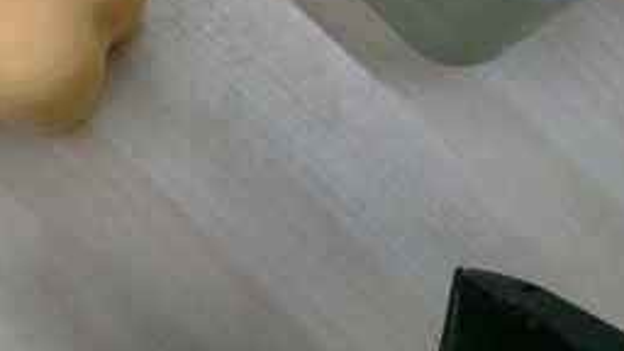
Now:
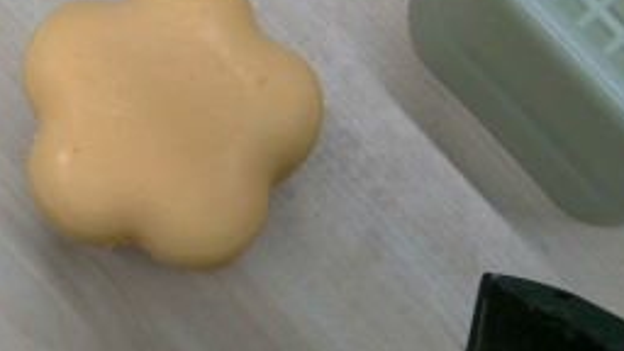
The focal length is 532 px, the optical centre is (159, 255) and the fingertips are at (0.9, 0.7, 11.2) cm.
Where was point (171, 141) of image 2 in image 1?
out of view
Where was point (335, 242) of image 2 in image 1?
[196, 102]
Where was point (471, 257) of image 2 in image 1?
[333, 106]
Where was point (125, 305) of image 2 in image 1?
out of view
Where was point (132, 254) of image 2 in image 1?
out of view
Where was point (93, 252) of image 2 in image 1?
out of view
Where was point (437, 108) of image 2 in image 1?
out of view
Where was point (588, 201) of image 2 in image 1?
[443, 40]
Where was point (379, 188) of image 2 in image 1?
[235, 45]
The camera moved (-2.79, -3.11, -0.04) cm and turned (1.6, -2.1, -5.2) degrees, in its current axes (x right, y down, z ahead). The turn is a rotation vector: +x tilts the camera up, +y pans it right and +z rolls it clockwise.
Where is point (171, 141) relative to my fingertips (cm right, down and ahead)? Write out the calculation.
Same point in image 1: out of view, so can't triangulate
Depth ≈ 10.3 cm
Right of the camera = (x − centre x) × depth / focal length = (171 − 159) × 10.3 / 532 = 0.2 cm
Down from the camera = (y − centre y) × depth / focal length = (141 − 255) × 10.3 / 532 = -2.2 cm
Offset = (right, down, depth) − fingertips = (0.2, -2.2, 10.3) − (0.9, 0.7, 11.2) = (-0.7, -2.9, -0.9) cm
Is that point where the fingertips would close? no
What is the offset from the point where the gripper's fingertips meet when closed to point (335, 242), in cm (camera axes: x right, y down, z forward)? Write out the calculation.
Same point in image 1: (196, 102)
Lens distortion: small
Without the rotation = (196, 102) rotated by (-1.6, 2.1, 5.2) degrees = (228, 122)
Shift in y = 122 − 242 = -120 px
Pixels from centre = 122 − 255 = -133 px
Depth = (focal length × move down − pixels from centre × move ahead) / shift = (532 × (-3.11) − (-133) × (-0.04)) / (-120) = (-1654.52 − 5.32) / (-120) = -1659.84 / (-120) = 13.8 cm
Right of the camera = (x − centre x) × depth / focal length = (335 − 159) × 13.8 / 532 = 4.6 cm
Down from the camera = (y − centre y) × depth / focal length = (242 − 255) × 13.8 / 532 = -0.3 cm
Offset = (right, down, depth) − fingertips = (4.6, -0.3, 13.8) − (0.9, 0.7, 11.2) = (3.7, -1.0, 2.6) cm
Is that point where the fingertips would close? no
